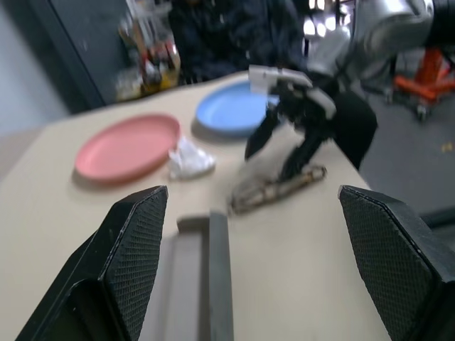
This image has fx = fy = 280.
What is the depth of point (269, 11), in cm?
121.6
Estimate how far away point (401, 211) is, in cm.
7.3
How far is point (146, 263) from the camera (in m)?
0.080
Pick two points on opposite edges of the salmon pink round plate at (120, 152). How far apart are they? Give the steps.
Real span ≈ 18.2 cm
Opposite edges: (76, 171), (179, 128)
Span in pixels = √((179 − 76)² + (171 − 128)²) = 112 px
